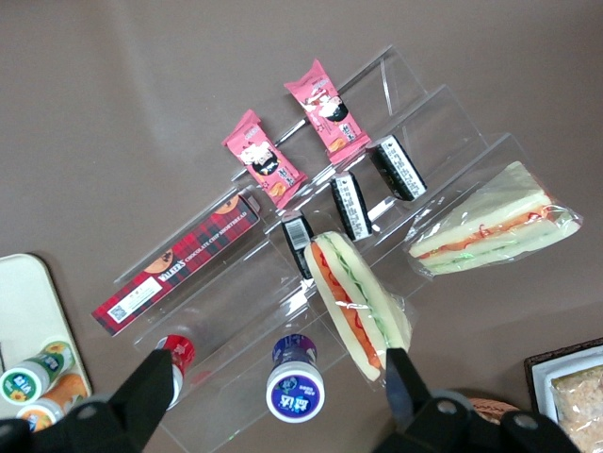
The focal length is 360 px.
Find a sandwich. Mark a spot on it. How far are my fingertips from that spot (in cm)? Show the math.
Where the fingertips would meet: pixel (282, 352), depth ≈ 15.5 cm
Sandwich: pixel (507, 219), depth ≈ 31.7 cm
Ahead = object depth - fingertip depth = 31.7 - 15.5 = 16.2 cm
Right of the fingertips ≈ 18.7 cm
Down from the fingertips ≈ -6.0 cm
Total distance = sqrt(ahead^2 + right^2 + down^2) = sqrt(16.2^2 + 18.7^2 + (-6.0)^2) = 25.5 cm
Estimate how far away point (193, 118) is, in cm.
51.9
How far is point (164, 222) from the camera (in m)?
0.54
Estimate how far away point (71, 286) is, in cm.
54.9
